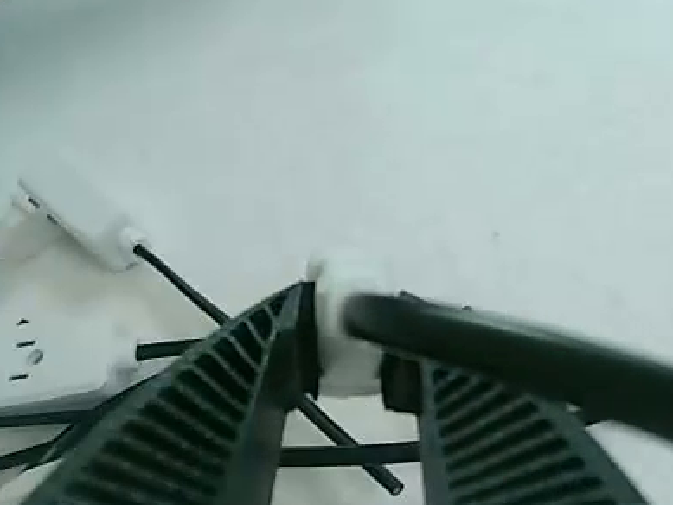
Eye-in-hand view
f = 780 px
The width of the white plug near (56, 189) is 18 mm.
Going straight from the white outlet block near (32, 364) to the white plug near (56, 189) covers 66 mm.
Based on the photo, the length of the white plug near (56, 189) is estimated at 53 mm.
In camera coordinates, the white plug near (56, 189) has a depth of 287 mm.
